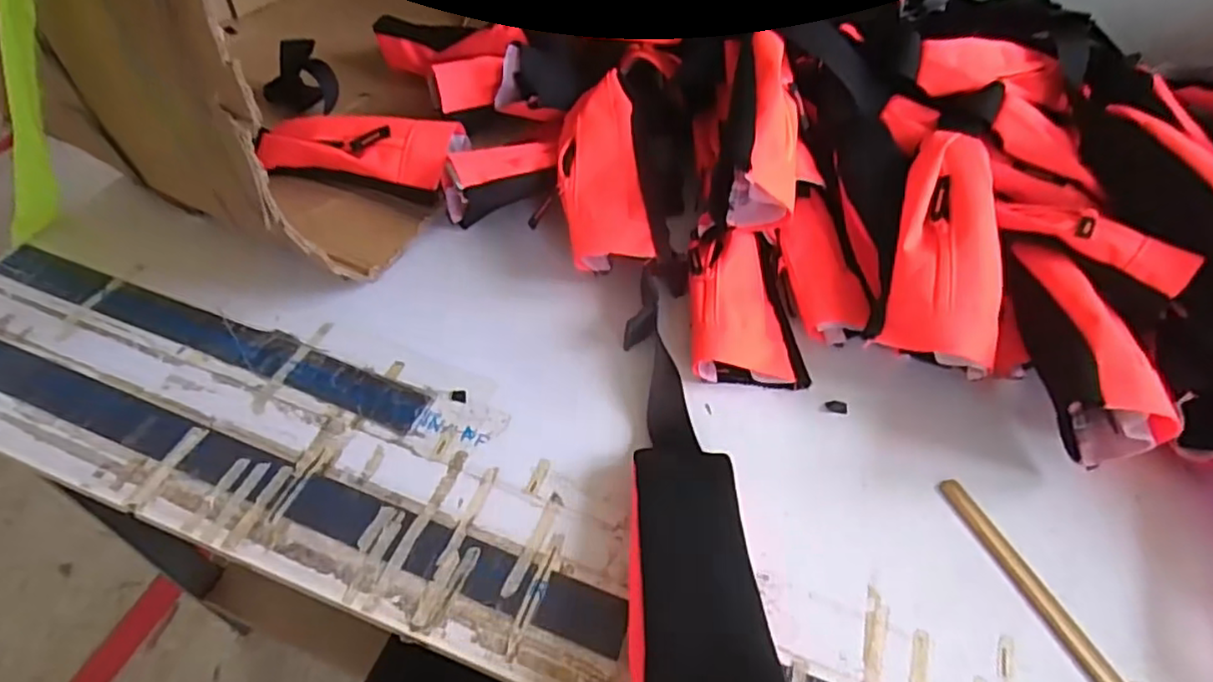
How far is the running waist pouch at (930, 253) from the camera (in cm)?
55.8
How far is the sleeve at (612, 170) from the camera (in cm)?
63.5
